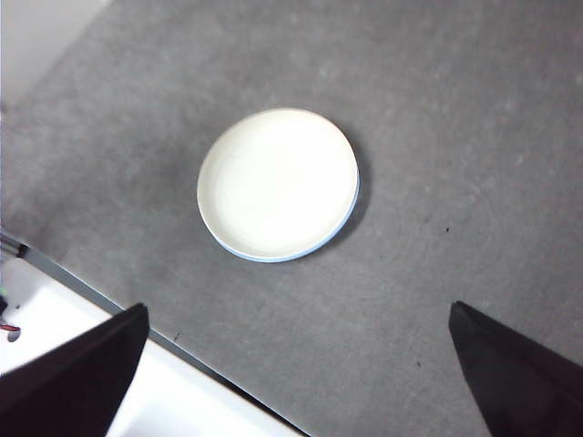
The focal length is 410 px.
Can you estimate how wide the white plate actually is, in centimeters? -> 20.2
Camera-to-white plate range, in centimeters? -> 52.3
